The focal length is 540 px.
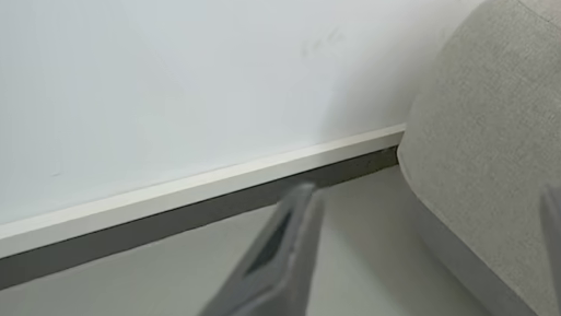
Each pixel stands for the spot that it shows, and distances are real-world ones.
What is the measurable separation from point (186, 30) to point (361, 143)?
0.29 metres

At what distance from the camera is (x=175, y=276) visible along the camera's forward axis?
555 mm

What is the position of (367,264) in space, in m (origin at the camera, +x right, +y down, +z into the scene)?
(0.098, 0.120, 0.598)

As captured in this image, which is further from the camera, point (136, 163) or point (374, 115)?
point (374, 115)

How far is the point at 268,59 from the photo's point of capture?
1.715 ft

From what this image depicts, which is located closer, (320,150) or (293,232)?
(293,232)

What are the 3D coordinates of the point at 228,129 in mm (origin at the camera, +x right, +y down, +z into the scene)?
(-48, -28, 551)

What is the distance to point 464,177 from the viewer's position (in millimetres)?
471

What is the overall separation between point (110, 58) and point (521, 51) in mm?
323

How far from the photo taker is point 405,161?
55.2 cm

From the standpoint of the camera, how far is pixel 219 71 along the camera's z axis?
1.654 ft

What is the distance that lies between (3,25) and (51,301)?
24.4 centimetres

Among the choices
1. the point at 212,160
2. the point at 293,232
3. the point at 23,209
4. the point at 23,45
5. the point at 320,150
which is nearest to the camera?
the point at 293,232

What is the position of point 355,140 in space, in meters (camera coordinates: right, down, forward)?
(0.094, -0.022, 0.667)

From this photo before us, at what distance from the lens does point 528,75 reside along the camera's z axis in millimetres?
402

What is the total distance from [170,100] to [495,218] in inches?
11.93

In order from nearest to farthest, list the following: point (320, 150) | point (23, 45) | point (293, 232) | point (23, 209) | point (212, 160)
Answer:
point (293, 232), point (23, 45), point (23, 209), point (212, 160), point (320, 150)

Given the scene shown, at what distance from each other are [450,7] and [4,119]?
455 mm

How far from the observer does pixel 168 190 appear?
0.55 metres

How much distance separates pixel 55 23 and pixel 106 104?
0.08 meters

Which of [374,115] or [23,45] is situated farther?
[374,115]

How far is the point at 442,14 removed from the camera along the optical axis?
0.61 meters

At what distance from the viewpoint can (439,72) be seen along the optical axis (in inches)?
19.29
